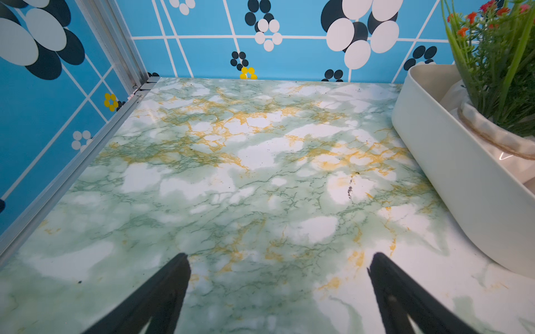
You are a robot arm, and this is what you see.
tcp to the potted gypsophila @ (463, 113) along the approach axis, how far
Use inches. Just the number.
5.2
How should the TCP move vertically in its camera image, up or down, to point straight at the potted gypsophila @ (463, 113)?
up
Fingertips to the white pot @ (489, 202): how far in inches? Just the number.
7.6
what's the side-to-side gap from the fingers to the potted gypsophila @ (463, 113)
Use inches. Just the number. Positive means right.
7.8
